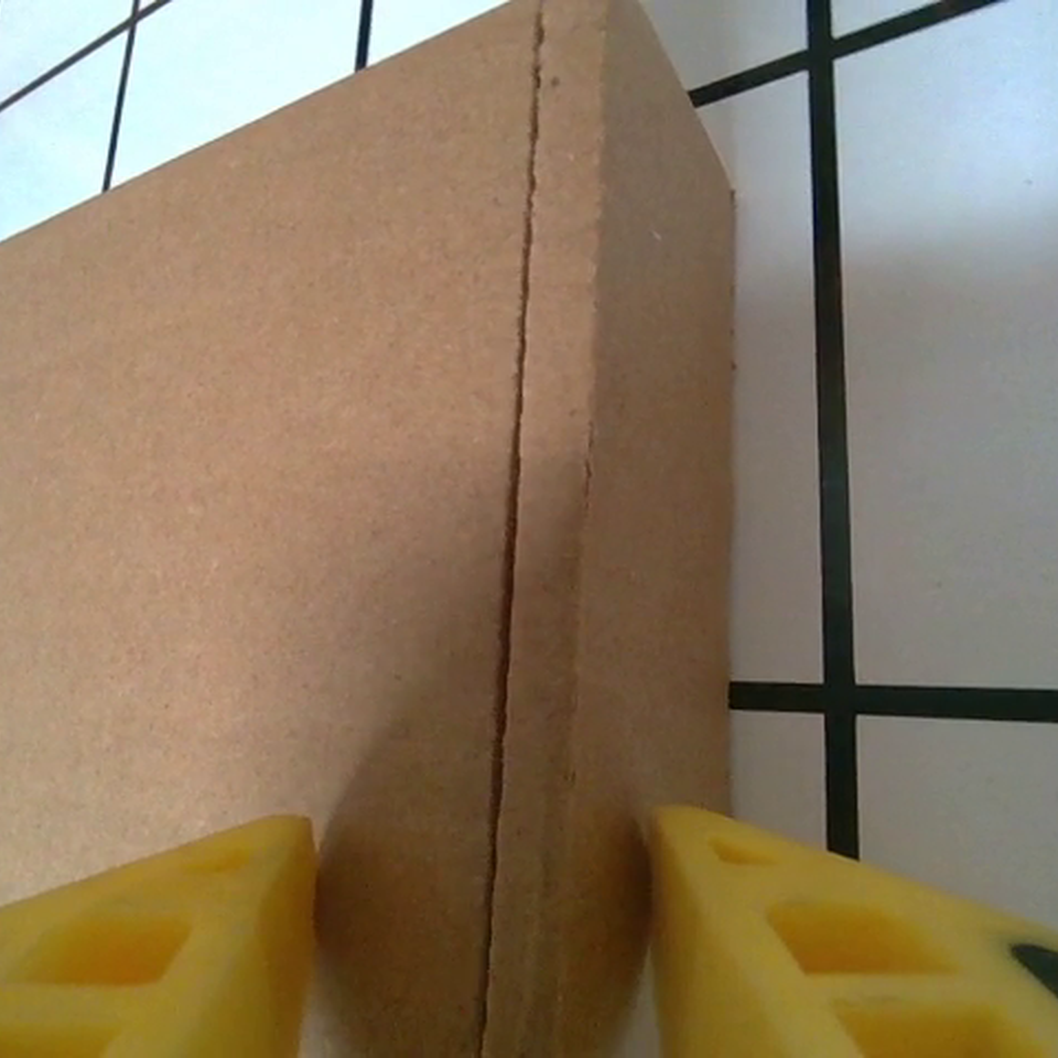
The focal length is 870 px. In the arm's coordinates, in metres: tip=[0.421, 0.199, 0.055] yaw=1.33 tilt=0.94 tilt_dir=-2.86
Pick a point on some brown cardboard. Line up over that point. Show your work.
Brown cardboard: pixel (292, 483)
Where the gripper would land: (479, 859)
Offset right in the picture ≈ -0.026 m
Offset up in the picture ≈ 0.047 m
Picture right, in the arm's axes = (cos(yaw), sin(yaw)) = (cos(1.33), sin(1.33)) = (0.238, 0.971)
Picture up, in the arm's axes = (-sin(yaw), cos(yaw)) = (-0.971, 0.238)
Move = offset right · picture right + offset up · picture up = -0.026 · (0.238, 0.971) + 0.047 · (-0.971, 0.238) = (-0.052, -0.014) m
New position = tip + move = (0.421, 0.199) + (-0.052, -0.014) = (0.369, 0.185) m
Length of the move = √((-0.052)² + (-0.014)²) = 0.054 m
Lined up before the move (within 0.02 m)? 0.054 ≥ 0.02, so no
